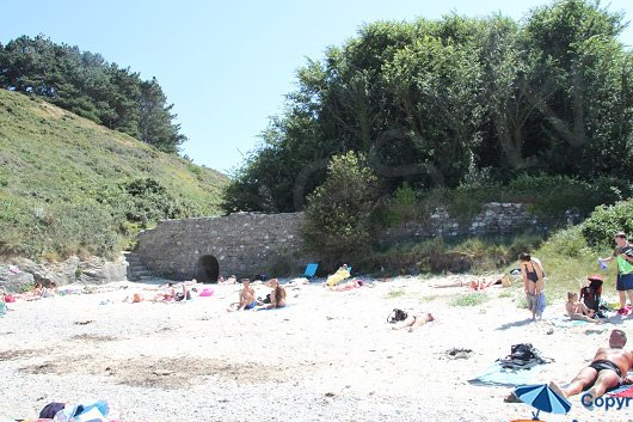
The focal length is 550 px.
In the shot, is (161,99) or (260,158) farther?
(161,99)

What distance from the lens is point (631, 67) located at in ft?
66.4

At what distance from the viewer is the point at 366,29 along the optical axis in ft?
83.0

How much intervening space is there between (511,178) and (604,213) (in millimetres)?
4757

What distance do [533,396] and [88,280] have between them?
20275 mm

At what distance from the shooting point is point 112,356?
9.56 m

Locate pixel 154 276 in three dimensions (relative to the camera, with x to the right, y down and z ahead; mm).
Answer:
(-6980, 2834, 23869)

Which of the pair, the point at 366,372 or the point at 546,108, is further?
the point at 546,108

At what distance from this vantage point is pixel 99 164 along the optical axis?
1660 inches

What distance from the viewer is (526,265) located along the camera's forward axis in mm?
10630

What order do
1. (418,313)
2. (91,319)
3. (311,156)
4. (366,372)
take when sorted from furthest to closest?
(311,156) → (91,319) → (418,313) → (366,372)

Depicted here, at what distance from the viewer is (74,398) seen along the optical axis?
7002mm

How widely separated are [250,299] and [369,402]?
893 centimetres

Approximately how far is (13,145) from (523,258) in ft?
127

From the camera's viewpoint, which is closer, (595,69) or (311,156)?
(595,69)

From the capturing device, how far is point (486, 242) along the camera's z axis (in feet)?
59.3

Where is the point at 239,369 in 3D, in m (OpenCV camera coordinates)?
(-1.14, 2.34, 8.14)

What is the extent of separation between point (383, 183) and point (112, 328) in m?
12.4

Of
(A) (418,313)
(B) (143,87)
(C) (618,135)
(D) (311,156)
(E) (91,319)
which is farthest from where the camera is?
(B) (143,87)

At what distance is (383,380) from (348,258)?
43.5 ft

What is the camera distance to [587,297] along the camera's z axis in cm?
995

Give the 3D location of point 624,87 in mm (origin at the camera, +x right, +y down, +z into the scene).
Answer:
(11345, -4538, 20352)

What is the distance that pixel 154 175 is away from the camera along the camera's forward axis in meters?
45.0
